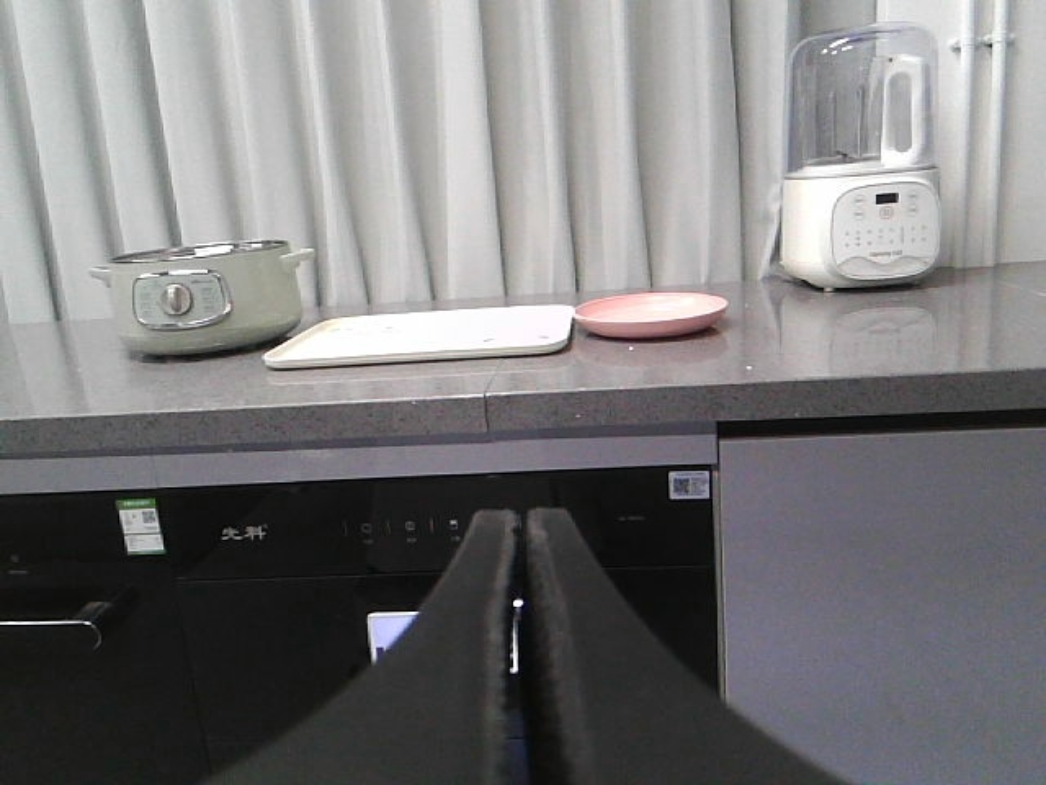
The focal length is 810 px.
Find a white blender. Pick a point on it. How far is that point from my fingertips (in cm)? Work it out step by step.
Where the fingertips would meet: pixel (521, 569), depth ≈ 12.0 cm
White blender: pixel (858, 164), depth ≈ 117.9 cm
Forward = object depth − fingertip depth = 117.9 − 12.0 = 105.9 cm
Right of the fingertips ≈ 48.8 cm
Down from the fingertips ≈ -32.4 cm
Total distance = √(forward² + right² + down²) = √(105.9² + 48.8² + (-32.4)²) = 121.0 cm
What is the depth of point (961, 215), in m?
1.318
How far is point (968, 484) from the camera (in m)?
0.797
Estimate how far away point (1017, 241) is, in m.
1.329
